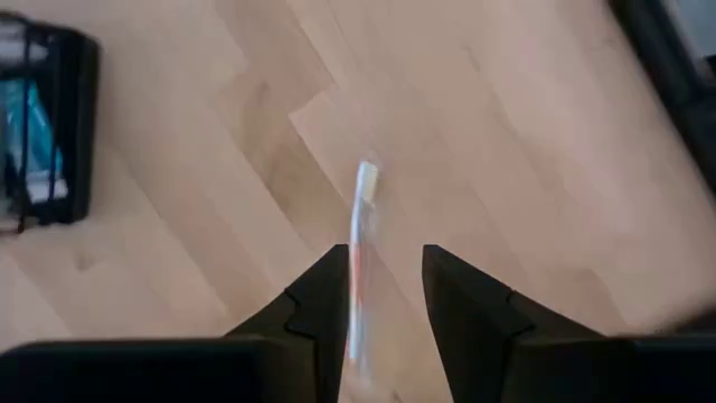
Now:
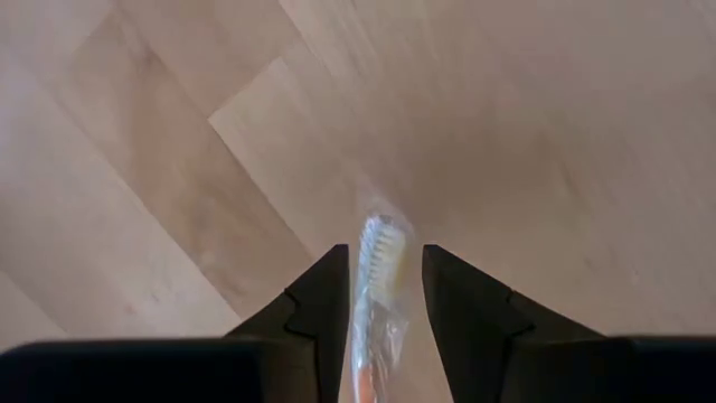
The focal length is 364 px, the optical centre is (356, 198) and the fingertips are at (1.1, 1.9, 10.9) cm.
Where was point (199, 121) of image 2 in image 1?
[284, 116]
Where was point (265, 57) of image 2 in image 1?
[318, 88]
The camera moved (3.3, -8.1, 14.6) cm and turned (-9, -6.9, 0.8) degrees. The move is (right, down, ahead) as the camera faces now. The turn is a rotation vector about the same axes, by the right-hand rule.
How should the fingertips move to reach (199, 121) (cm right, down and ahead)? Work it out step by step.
In image 1: (284, 116)
Lens distortion: small
Corrected for the turn = (284, 116) rotated by (9, 6.9, -0.8) degrees = (325, 56)
Parallax in x = 325 - 199 = 126 px
Pixels from centre = 325 - 356 = -31 px
Depth = (focal length · move right - pixels from centre · move ahead) / parallax = (364 · 3.3 - (-31) · 14.6) / 126 = (1201.2 - (-452.6)) / 126 = 1653.8 / 126 = 13.1 cm
Right of the camera = (x - centre x) · depth / focal length = (199 - 356) · 13.1 / 364 = -5.7 cm
Down from the camera = (y - centre y) · depth / focal length = (121 - 198) · 13.1 / 364 = -2.8 cm
Offset = (right, down, depth) - fingertips = (-5.7, -2.8, 13.1) - (1.1, 1.9, 10.9) = (-6.8, -4.7, 2.2) cm
Between the fingers? no
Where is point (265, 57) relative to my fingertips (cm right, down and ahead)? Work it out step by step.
In image 1: (318, 88)
Lens distortion: small
Corrected for the turn = (318, 88) rotated by (9, 6.9, -0.8) degrees = (359, 23)
Parallax in x = 359 - 265 = 94 px
Pixels from centre = 359 - 356 = 3 px
Depth = (focal length · move right - pixels from centre · move ahead) / parallax = (364 · 3.3 - 3 · 14.6) / 94 = (1201.2 - 43.8) / 94 = 1157.4 / 94 = 12.3 cm
Right of the camera = (x - centre x) · depth / focal length = (265 - 356) · 12.3 / 364 = -3.1 cm
Down from the camera = (y - centre y) · depth / focal length = (57 - 198) · 12.3 / 364 = -4.8 cm
Offset = (right, down, depth) - fingertips = (-3.1, -4.8, 12.3) - (1.1, 1.9, 10.9) = (-4.2, -6.7, 1.4) cm
Between the fingers? no
